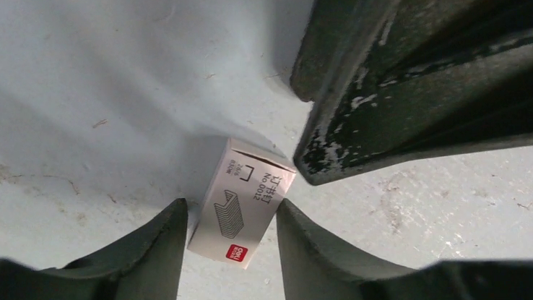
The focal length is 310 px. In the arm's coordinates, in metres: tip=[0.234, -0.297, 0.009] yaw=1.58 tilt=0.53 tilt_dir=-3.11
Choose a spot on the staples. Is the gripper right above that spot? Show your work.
Staples: at (241, 202)
Going straight down, the gripper lands at: (231, 203)
Offset right in the picture ≈ 0.005 m
Offset up in the picture ≈ 0.008 m
Picture right, in the arm's axes = (cos(yaw), sin(yaw)) = (cos(1.58), sin(1.58)) = (-0.009, 1.000)
Picture up, in the arm's axes = (-sin(yaw), cos(yaw)) = (-1.000, -0.009)
Move = offset right * picture right + offset up * picture up = 0.005 * (-0.009, 1.000) + 0.008 * (-1.000, -0.009) = (-0.008, 0.005) m
New position = tip + move = (0.234, -0.297) + (-0.008, 0.005) = (0.226, -0.292) m
Length of the move = sqrt((-0.008)^2 + 0.005^2) = 0.009 m
Lined up (within 0.02 m)? 0.009 < 0.02, so yes
